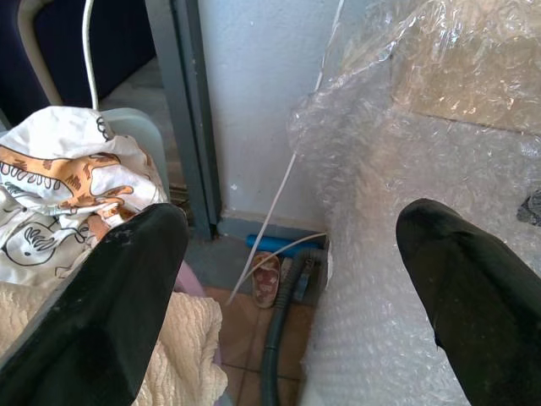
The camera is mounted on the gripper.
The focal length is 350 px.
camera depth of the spot at pixel x=215, y=255 (centimetres):
102.7
camera range to the spot at pixel x=55, y=233 (centimetres):
31.7
the spot at pixel x=266, y=302 camera range (centimetres):
91.0
3D dist the spot at pixel x=53, y=139 to the spot at pixel x=452, y=256 (centimetres):
34.3
the spot at pixel x=452, y=256 vs the spot at pixel x=58, y=266 closest:
spot at pixel x=452, y=256
the spot at pixel x=53, y=139 vs the spot at pixel x=356, y=316 farther:
spot at pixel x=53, y=139
